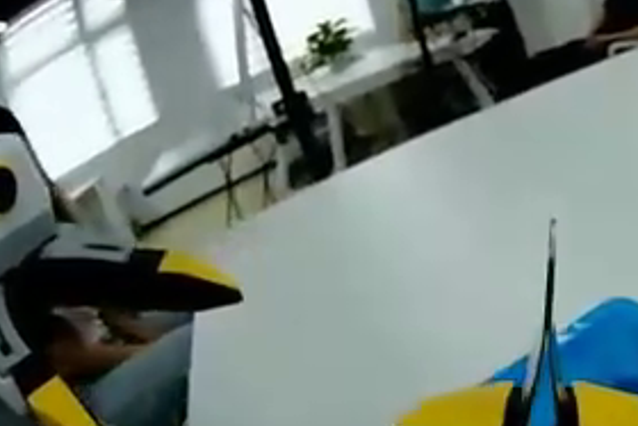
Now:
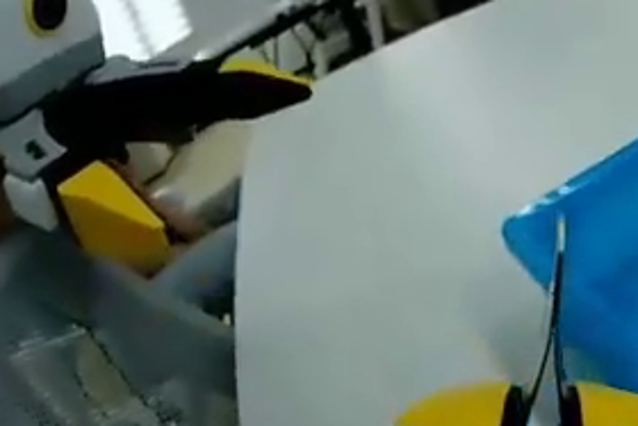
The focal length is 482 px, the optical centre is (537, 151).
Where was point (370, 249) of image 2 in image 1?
[306, 409]
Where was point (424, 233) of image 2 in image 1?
[355, 399]
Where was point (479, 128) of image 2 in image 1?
[412, 286]
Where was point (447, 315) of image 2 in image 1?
out of view
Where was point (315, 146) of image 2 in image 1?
[262, 286]
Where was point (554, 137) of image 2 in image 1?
[479, 304]
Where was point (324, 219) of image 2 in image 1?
[267, 370]
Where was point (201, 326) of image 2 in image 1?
out of view
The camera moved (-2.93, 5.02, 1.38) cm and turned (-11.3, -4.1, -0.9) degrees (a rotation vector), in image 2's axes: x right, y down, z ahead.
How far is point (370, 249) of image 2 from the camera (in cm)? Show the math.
Same point in image 1: (306, 409)
Lens distortion: too large to triangulate
Estimated depth ≈ 27.3 cm
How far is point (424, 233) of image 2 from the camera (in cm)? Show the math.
Same point in image 1: (355, 399)
Lens distortion: too large to triangulate
Estimated depth ≈ 27.3 cm
